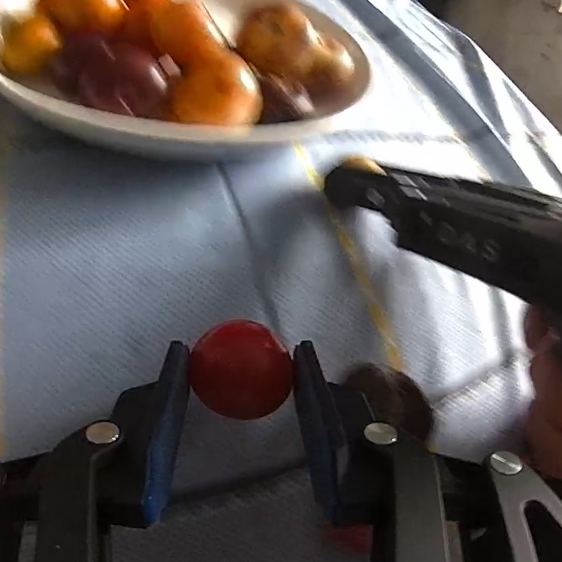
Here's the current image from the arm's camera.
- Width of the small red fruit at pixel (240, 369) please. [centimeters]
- 3.0 cm
